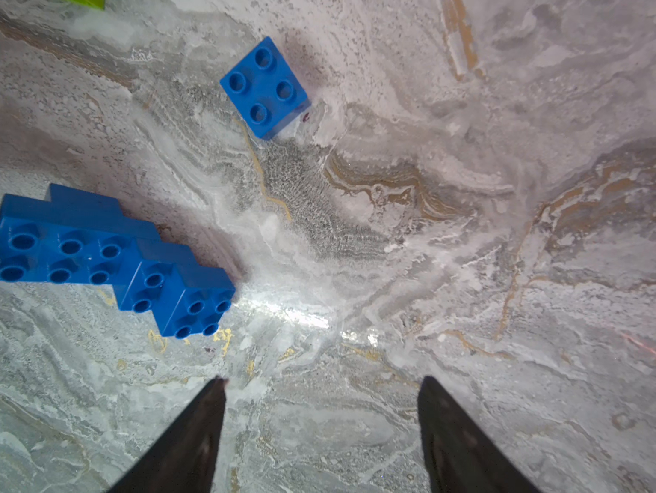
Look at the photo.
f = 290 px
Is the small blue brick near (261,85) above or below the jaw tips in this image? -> Above
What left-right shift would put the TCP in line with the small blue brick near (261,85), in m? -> 0.028 m to the left
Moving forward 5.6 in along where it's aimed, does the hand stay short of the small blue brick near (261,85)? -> No
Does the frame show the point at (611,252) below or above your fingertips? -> Above
